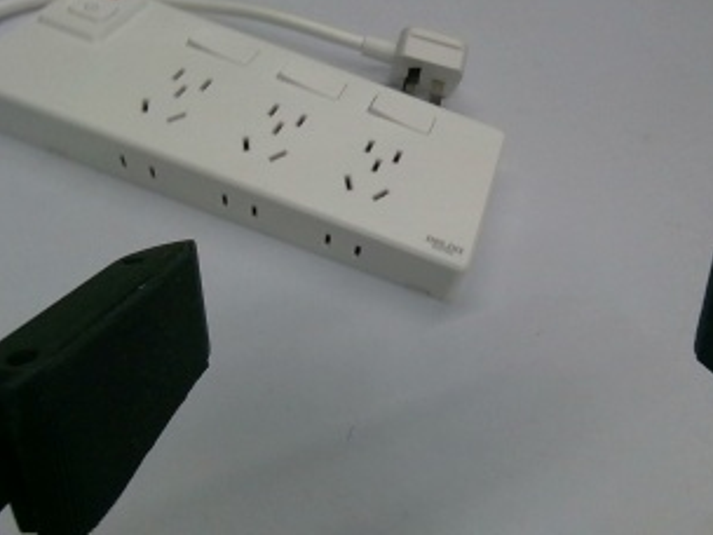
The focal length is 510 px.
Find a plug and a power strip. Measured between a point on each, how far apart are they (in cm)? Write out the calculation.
Plug: pixel (430, 59), depth ≈ 24.7 cm
Power strip: pixel (240, 127), depth ≈ 20.5 cm
Difference across the image ≈ 8.9 cm
Depth difference = 24.7 - 20.5 = 4.2 cm
Total distance = sqrt(difference across the image^2 + depth difference^2) = sqrt(8.9^2 + 4.2^2) = 9.8 cm
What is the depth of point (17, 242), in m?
0.181
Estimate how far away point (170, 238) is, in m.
0.195
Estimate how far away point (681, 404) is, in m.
0.207
